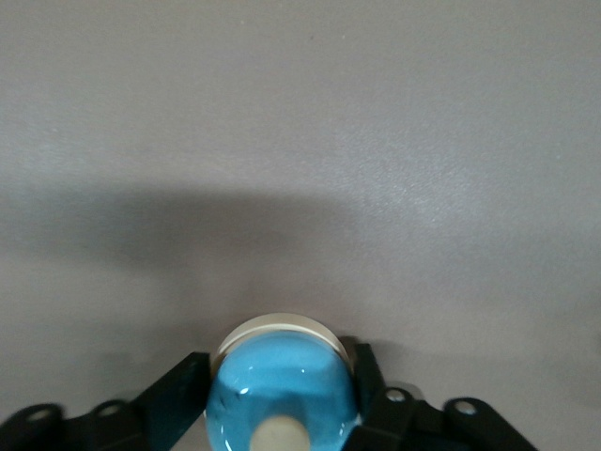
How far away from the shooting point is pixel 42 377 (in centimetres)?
15.1

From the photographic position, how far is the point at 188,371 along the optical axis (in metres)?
0.132

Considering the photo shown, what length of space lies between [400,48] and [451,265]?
0.091 metres

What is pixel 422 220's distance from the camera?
0.150m

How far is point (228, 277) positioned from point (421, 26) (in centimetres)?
12.9

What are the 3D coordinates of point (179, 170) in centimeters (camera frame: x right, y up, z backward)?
(-5.0, 2.3, -14.8)

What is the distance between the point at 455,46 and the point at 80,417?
0.184 metres

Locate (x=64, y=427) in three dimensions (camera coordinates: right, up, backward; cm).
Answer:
(-6.5, -5.5, -9.8)

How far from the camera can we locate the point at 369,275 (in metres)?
0.151

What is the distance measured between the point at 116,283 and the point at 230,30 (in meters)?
0.113

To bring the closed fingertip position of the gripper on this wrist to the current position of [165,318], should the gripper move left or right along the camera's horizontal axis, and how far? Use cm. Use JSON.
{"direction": "left", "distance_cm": 4.6}

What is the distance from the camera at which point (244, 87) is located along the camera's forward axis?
14.6cm

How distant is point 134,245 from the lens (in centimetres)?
14.9

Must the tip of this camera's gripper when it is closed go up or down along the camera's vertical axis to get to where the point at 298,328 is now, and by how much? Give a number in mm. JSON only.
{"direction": "up", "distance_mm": 21}

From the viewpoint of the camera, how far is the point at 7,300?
14.9 centimetres

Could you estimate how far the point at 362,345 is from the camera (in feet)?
0.490

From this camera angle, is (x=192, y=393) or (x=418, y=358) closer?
(x=192, y=393)

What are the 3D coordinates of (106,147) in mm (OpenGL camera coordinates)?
(-80, 32, -147)

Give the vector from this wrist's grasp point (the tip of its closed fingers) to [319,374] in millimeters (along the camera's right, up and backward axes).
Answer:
(17, 9, 39)

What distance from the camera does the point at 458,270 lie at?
15.1 cm

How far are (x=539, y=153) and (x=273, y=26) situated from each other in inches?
4.75

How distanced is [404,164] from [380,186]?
0.013 meters

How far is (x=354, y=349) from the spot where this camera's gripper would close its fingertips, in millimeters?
35
